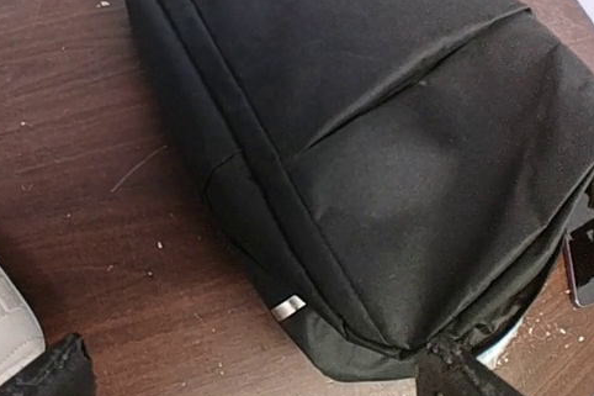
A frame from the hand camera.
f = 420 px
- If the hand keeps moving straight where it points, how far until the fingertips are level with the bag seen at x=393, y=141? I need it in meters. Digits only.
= 0.113
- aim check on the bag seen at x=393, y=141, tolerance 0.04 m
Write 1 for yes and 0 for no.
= 0
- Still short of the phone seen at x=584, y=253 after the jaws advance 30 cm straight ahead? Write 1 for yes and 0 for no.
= 0
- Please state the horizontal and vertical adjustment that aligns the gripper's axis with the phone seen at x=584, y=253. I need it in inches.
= 13.4 to the right, 5.7 down
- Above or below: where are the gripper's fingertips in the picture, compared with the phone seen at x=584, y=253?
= below
